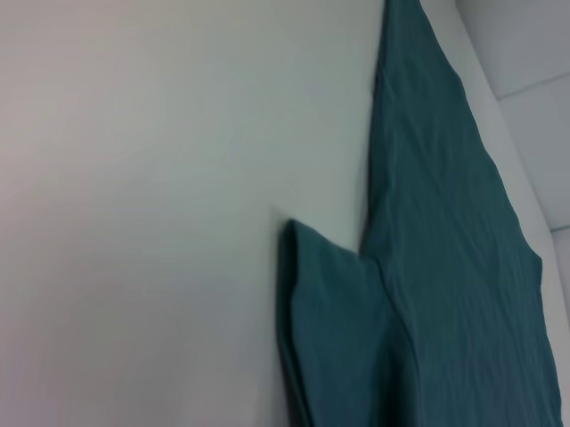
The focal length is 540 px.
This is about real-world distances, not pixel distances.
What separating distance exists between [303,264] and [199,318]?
72 millimetres

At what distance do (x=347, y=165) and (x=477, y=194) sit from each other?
1.132ft

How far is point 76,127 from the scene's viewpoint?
0.148m

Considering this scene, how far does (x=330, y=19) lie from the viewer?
35.6 cm

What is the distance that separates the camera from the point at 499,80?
37.22 inches

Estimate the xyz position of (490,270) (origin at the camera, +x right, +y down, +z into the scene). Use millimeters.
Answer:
(214, 55, 554)

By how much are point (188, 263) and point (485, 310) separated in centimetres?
38.9

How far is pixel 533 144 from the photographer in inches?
40.38

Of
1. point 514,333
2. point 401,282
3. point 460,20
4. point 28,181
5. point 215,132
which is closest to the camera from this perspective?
point 28,181

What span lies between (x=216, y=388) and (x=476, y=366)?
30.4cm

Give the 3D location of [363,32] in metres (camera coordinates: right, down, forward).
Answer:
(0.064, -0.140, 0.412)

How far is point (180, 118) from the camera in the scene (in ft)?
0.620

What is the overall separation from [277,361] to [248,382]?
0.80 inches

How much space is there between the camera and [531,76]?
93.2 centimetres

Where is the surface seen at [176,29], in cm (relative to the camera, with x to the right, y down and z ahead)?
(-3.8, -7.0, 20.2)

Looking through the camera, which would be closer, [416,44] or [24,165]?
[24,165]

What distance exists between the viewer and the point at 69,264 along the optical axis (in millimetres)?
135

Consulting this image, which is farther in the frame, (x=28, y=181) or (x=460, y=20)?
(x=460, y=20)

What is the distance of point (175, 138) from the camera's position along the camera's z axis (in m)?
0.184

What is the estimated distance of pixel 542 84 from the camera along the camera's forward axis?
939 mm

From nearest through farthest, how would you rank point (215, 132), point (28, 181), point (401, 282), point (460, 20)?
point (28, 181)
point (215, 132)
point (401, 282)
point (460, 20)

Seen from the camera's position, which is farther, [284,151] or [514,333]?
[514,333]
